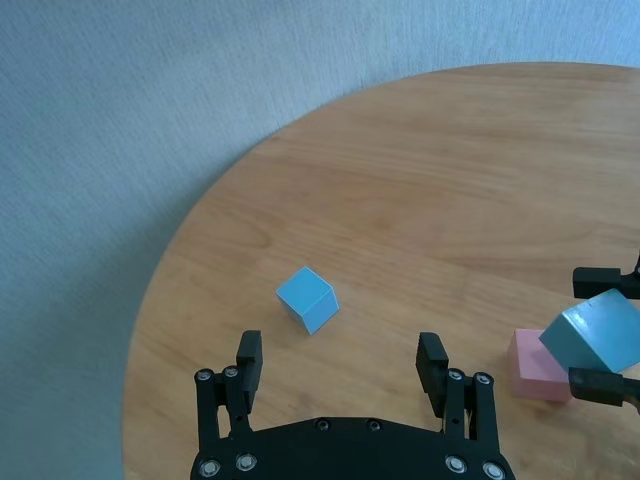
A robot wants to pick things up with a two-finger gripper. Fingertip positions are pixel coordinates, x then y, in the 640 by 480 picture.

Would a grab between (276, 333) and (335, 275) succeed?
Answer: Yes

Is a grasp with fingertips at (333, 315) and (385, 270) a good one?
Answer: No

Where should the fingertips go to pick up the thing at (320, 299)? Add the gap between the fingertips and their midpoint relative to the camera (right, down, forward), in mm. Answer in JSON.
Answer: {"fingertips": [[283, 331], [335, 284]], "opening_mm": 53, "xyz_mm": [-4, 47, 295]}

